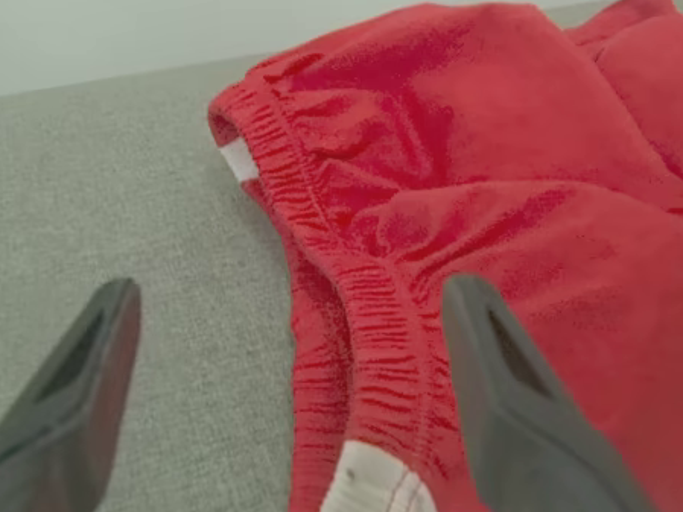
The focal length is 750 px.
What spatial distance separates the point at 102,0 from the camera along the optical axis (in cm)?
54.7

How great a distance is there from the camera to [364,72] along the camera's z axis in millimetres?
272

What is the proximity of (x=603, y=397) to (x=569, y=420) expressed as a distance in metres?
0.088

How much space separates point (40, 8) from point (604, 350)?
50.4cm

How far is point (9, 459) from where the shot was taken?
0.072 metres

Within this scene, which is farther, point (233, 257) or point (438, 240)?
point (233, 257)

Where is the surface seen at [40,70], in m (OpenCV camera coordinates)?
(-0.231, -0.144, 0.555)

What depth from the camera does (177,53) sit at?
59.1 centimetres

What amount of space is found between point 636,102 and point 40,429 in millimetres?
221

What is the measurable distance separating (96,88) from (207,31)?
231mm

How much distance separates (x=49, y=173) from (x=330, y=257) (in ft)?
0.504

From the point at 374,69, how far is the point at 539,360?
19.6 cm

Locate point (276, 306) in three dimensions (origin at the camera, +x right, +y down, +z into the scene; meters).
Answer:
(-0.021, 0.016, 0.234)

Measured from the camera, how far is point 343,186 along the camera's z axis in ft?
0.829

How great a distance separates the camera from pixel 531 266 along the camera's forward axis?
0.589 feet

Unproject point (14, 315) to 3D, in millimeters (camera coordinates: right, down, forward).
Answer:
(-105, 19, 228)

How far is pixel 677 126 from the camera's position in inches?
9.40

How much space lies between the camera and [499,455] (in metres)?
0.088

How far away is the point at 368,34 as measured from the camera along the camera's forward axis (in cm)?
27.4

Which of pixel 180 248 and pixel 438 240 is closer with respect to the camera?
pixel 438 240
